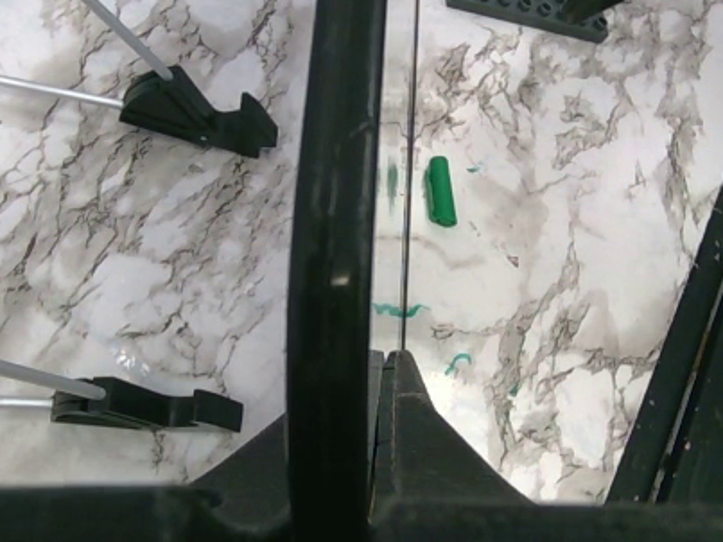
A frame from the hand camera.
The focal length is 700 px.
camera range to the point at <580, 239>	17.0 inches
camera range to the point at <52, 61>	14.0 inches
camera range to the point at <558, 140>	18.0 inches
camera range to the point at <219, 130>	13.9 inches
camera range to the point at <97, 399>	10.4 inches
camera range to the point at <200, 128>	13.7 inches
